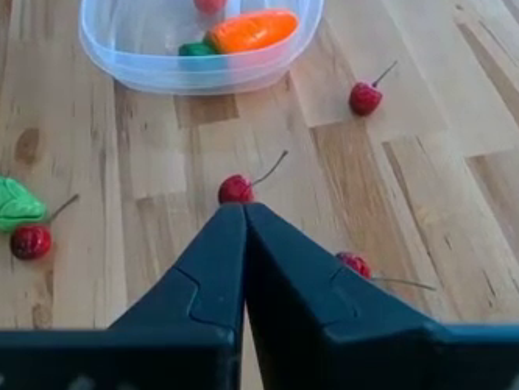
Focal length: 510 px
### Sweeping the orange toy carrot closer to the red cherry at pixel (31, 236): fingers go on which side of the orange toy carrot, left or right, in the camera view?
Right

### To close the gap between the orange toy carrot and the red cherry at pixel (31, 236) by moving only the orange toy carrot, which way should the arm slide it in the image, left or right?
Left

